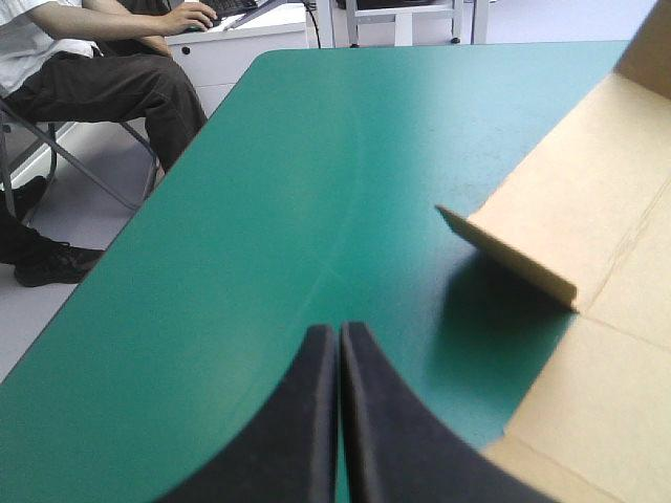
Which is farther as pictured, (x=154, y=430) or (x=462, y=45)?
(x=462, y=45)

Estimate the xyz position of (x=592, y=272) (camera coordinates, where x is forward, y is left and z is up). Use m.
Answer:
(0.347, -0.173, -0.031)

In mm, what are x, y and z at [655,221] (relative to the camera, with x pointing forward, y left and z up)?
(394, -244, 3)

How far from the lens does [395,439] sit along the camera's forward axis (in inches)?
2.84

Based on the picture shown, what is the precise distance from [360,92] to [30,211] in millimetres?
1761

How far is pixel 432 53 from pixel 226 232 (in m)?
0.419

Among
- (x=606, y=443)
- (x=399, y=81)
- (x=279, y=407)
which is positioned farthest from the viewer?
(x=399, y=81)

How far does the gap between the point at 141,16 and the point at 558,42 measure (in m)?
1.145

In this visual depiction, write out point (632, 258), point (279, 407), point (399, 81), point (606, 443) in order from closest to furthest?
point (279, 407) < point (606, 443) < point (632, 258) < point (399, 81)

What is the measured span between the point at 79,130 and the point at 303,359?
8.605 feet

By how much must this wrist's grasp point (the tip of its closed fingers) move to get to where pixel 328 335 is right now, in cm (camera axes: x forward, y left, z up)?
(-1.2, 0.2, 0.8)

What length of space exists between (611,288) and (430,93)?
33.0 centimetres

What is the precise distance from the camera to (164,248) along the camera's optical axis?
42.3cm

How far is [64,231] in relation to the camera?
183.3cm

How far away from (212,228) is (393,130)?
0.222 meters

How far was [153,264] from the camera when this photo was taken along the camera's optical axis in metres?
0.409

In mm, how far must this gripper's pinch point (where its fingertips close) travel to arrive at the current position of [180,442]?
209

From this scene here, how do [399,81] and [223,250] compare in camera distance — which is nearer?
[223,250]

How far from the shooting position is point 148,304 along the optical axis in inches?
14.77

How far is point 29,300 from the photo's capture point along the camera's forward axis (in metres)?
1.589

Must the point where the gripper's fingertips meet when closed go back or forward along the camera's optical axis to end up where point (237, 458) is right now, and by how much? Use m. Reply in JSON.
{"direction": "back", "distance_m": 0.052}

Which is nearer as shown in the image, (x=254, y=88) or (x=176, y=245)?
(x=176, y=245)

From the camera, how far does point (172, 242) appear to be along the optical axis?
16.85 inches

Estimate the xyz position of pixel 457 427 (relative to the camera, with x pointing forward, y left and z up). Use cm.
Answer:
(28.3, -6.8, -10.9)

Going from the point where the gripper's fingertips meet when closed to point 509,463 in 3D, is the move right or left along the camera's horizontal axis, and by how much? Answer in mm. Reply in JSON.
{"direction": "right", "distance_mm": 88}

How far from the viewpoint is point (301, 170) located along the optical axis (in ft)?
1.636

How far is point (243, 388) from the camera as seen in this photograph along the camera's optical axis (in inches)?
12.33
